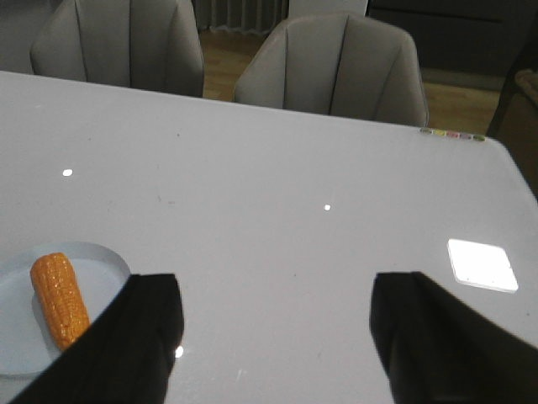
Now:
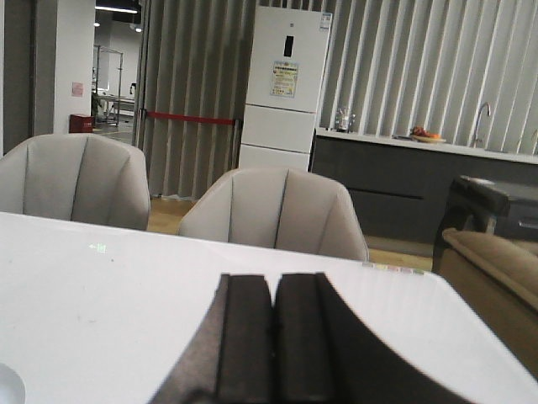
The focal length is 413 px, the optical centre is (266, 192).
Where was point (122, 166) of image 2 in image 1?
[171, 18]
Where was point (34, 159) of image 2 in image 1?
[84, 14]
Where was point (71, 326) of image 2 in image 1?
[155, 205]
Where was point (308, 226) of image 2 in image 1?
[367, 86]
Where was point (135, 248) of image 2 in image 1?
[197, 120]
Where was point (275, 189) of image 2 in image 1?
[333, 44]
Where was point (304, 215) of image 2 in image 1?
[363, 74]
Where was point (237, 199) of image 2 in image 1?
[292, 56]
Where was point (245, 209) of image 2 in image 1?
[301, 67]
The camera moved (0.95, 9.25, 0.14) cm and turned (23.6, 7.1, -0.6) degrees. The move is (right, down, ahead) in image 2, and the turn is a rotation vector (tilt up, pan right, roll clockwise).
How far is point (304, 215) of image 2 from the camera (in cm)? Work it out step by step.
Match in image 1: (363, 74)
Lens distortion: small
With the camera's turn undone = (363, 74) rotated by (-23.6, -7.1, 0.6) degrees = (308, 249)
Disparity in y = 249 - 215 = 34 px
Pixels from centre = 249 - 192 = 57 px
Depth = (focal length * move down - pixels from centre * move ahead) / disparity = (413 * 9.25 - 57 * 0.14) / 34 = (3820.25 - 7.98) / 34 = 3812.27 / 34 = 112.1 cm
